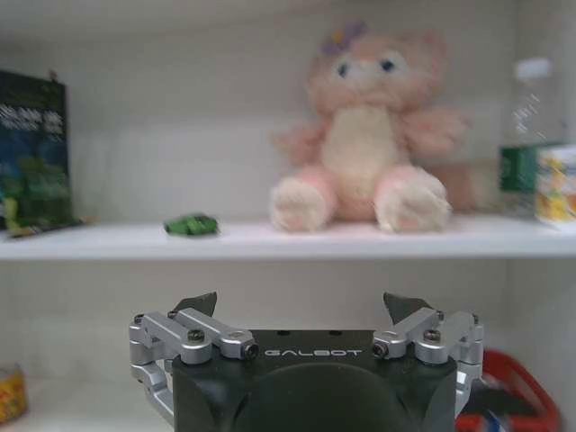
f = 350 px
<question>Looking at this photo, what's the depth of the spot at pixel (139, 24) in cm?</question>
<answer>Approx. 56.7 centimetres.</answer>
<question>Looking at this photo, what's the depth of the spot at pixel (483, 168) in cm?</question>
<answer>Approx. 48.0 centimetres.</answer>
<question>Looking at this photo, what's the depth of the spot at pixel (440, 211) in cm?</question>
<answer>Approx. 35.0 centimetres.</answer>
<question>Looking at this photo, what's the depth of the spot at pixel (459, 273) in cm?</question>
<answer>Approx. 56.7 centimetres.</answer>
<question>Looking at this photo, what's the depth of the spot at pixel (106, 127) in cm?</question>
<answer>Approx. 64.7 centimetres.</answer>
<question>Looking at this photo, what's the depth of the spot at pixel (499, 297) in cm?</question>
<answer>Approx. 56.1 centimetres.</answer>
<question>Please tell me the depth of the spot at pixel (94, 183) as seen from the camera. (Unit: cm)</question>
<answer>Approx. 67.0 centimetres.</answer>
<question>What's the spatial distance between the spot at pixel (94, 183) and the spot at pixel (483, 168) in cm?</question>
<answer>Approx. 66.1 centimetres.</answer>
